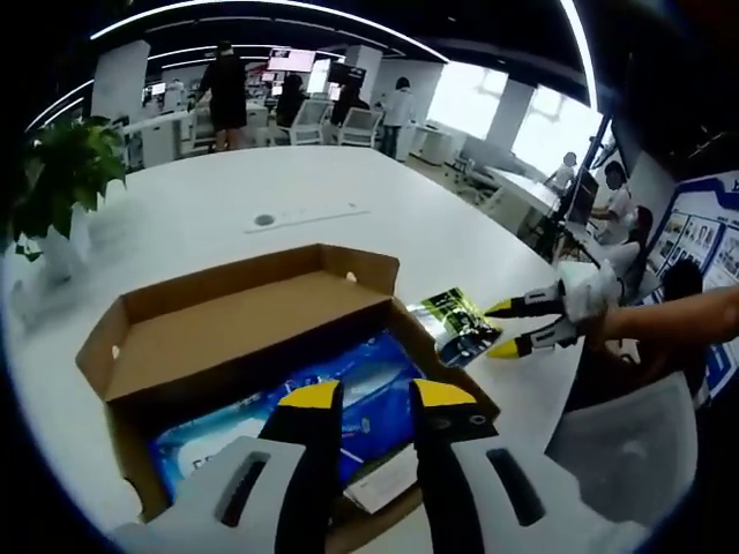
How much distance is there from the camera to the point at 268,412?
6.57 inches

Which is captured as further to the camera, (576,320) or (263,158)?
(263,158)

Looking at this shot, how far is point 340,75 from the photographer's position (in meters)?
2.731

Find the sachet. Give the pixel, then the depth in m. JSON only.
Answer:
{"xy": [453, 327], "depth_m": 0.338}

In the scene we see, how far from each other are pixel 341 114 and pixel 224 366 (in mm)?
3239

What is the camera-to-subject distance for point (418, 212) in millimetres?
623

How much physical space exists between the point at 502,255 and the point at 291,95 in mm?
2683

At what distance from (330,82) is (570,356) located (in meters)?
4.047

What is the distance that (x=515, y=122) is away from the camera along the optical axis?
3525 millimetres

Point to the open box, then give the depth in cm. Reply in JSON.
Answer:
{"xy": [243, 335], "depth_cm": 17.9}

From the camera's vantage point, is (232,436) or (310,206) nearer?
(232,436)

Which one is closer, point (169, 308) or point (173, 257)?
point (169, 308)

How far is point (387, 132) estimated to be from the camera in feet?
10.455

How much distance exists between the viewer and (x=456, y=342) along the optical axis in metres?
0.320

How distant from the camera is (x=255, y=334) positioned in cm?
18.1

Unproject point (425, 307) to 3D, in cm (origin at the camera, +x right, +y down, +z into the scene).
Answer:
(7.0, 4.8, 35.9)

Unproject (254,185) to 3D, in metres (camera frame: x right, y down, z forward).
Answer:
(-0.317, -0.231, 0.539)

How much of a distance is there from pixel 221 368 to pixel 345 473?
0.420 feet

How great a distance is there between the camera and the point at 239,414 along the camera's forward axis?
0.155m
